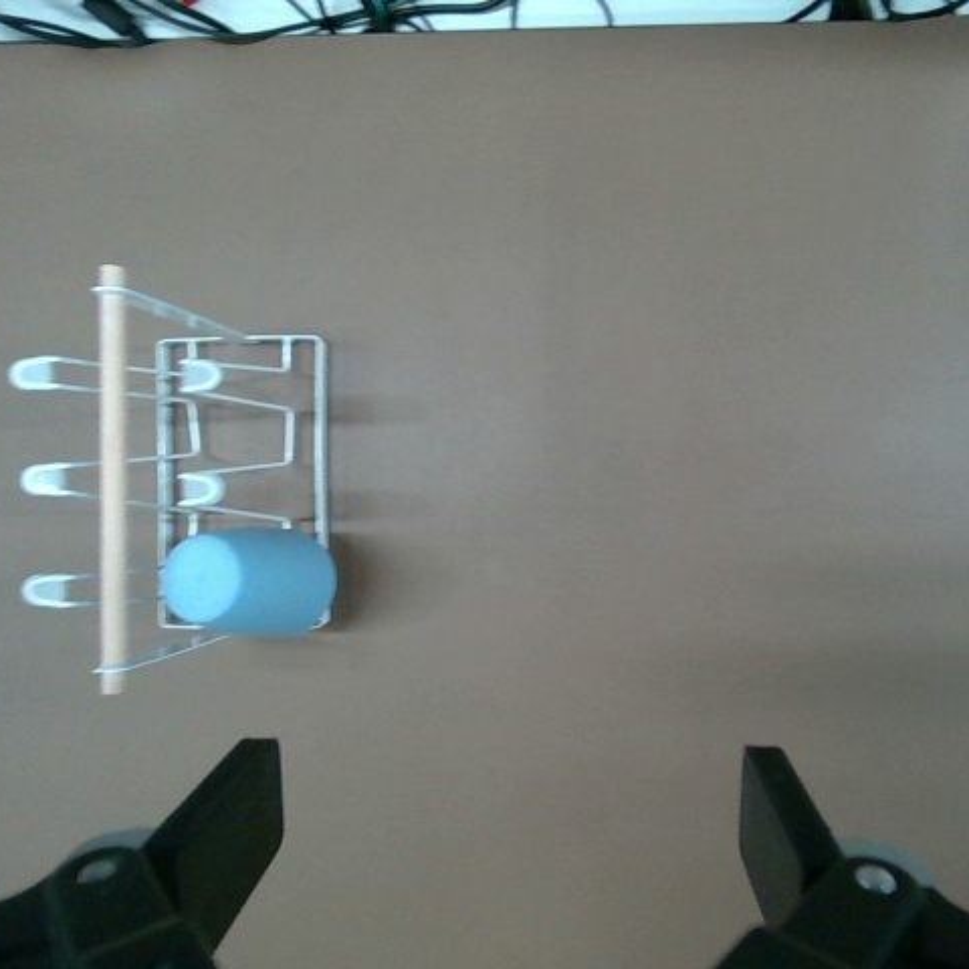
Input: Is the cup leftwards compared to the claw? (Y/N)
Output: Y
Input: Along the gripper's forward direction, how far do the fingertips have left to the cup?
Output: The forward distance from the fingertips along the approach axis to the cup is 30.2 centimeters.
